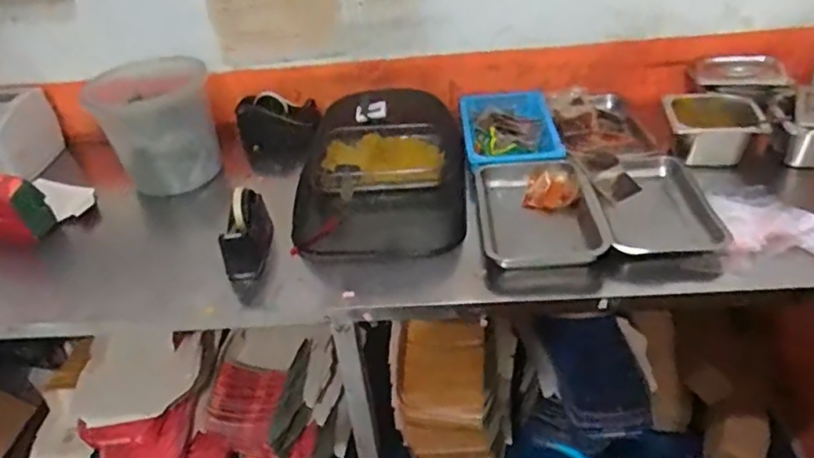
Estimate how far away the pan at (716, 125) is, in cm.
126.6
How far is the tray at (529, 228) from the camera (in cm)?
113.6
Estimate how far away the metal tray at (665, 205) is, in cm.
111.4
